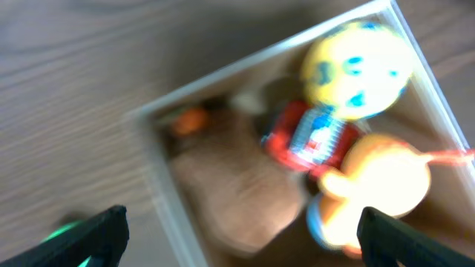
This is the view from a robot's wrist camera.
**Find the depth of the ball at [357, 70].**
15.0 cm.

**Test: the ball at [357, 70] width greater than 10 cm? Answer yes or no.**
No.

